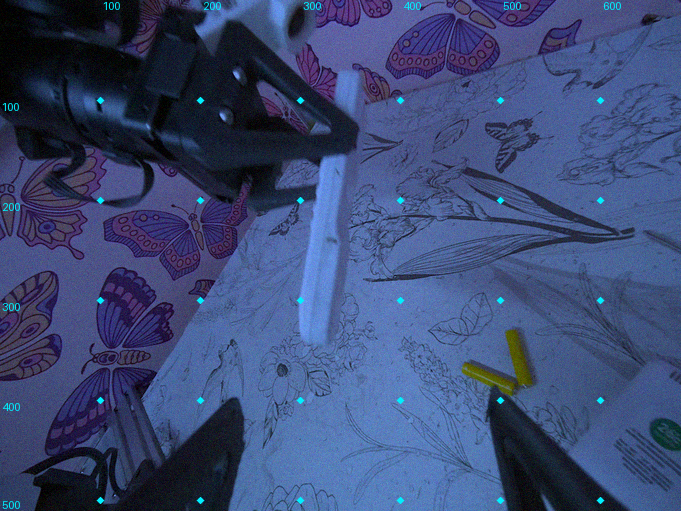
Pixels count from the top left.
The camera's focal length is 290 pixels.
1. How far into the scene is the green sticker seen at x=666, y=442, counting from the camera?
~16.7 cm.
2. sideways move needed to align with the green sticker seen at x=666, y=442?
Right 17.7 cm.
